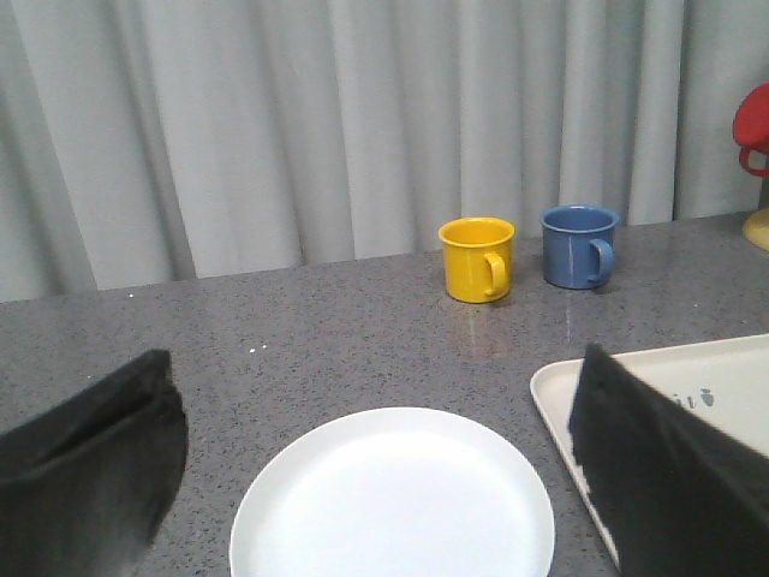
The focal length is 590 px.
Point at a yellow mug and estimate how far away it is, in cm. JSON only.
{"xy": [487, 275], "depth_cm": 58.5}
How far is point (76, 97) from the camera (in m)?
0.631
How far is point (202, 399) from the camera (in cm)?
49.9
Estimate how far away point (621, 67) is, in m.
0.681
